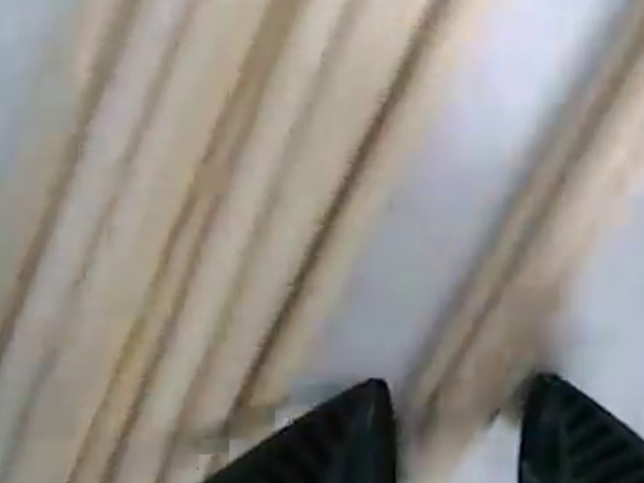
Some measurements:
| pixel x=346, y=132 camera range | 0.125m |
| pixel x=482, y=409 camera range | 0.136m |
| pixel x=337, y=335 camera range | 0.138m |
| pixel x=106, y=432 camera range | 0.143m |
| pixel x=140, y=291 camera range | 0.136m |
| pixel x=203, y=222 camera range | 0.134m |
